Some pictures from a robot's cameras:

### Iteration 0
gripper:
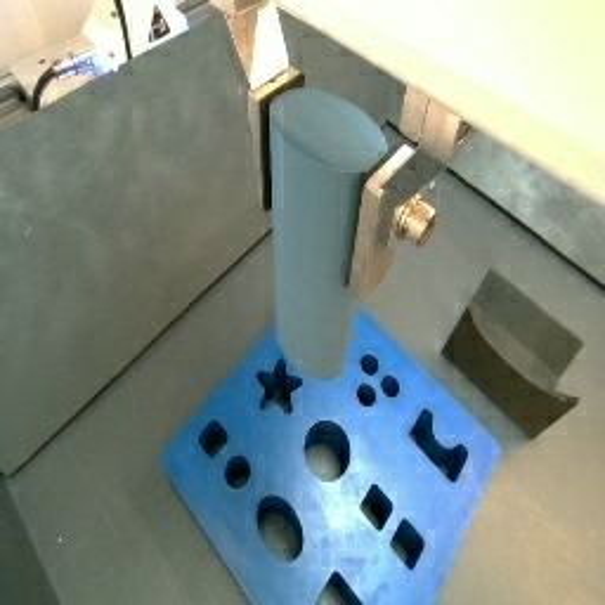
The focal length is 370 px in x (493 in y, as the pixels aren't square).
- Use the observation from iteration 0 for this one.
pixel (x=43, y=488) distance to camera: 35.6cm.
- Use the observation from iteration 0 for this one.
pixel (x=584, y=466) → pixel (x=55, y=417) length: 55.9cm.

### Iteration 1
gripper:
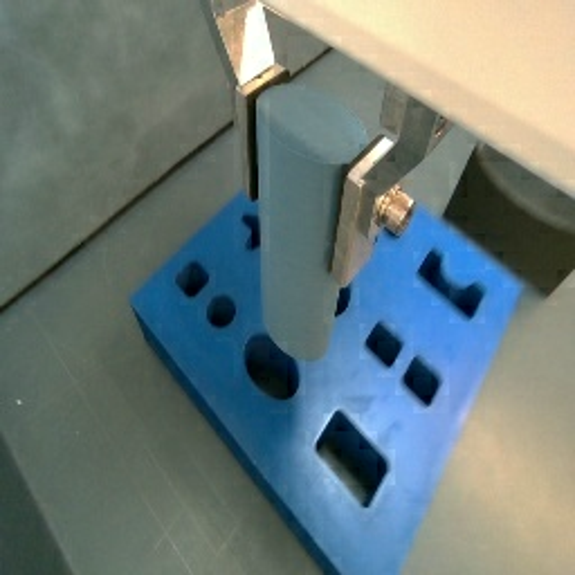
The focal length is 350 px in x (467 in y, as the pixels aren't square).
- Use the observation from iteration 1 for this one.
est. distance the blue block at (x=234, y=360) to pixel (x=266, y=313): 8.6cm.
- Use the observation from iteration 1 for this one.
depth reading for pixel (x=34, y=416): 27.6cm.
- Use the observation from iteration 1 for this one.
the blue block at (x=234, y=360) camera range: 25.2cm.
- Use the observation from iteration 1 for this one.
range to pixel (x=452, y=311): 27.8cm.
